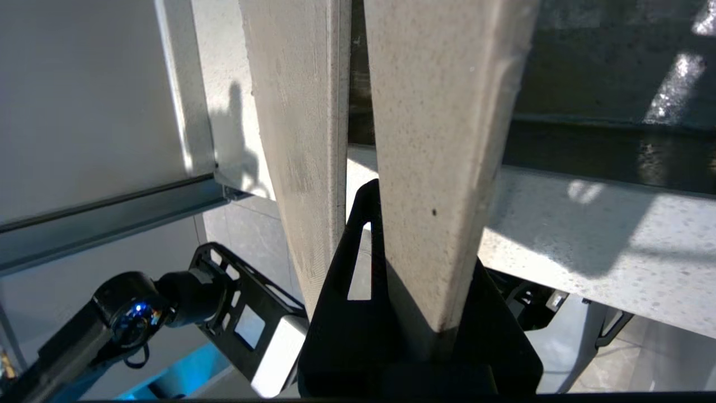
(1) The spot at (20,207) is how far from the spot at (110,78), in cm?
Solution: Approximately 20.9 cm.
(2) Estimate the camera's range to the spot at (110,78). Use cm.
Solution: It's about 49.8 cm away.
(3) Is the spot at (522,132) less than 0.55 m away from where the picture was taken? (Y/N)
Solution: Y
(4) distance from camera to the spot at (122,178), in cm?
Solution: Somewhere near 54.3 cm.
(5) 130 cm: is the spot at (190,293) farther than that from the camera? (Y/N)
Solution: N
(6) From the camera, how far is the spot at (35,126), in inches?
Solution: Roughly 18.0 in.
